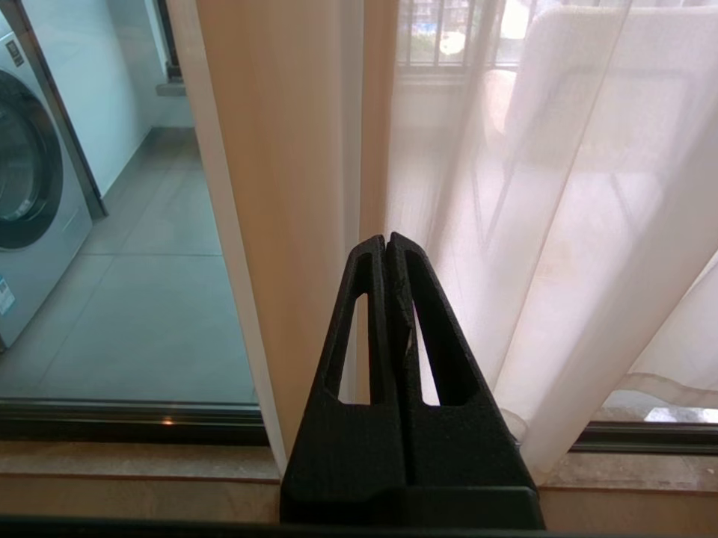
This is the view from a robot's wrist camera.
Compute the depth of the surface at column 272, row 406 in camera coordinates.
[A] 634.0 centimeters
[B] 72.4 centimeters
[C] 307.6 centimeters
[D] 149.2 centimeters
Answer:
B
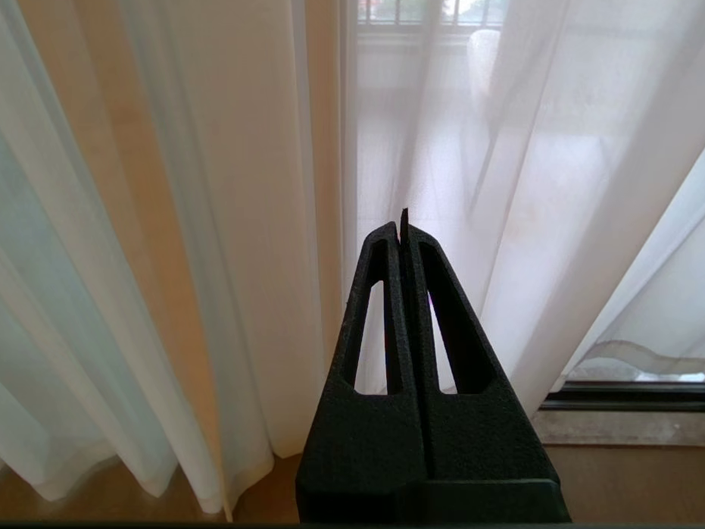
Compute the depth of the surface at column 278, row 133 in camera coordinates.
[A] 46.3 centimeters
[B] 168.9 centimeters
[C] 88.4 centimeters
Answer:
A
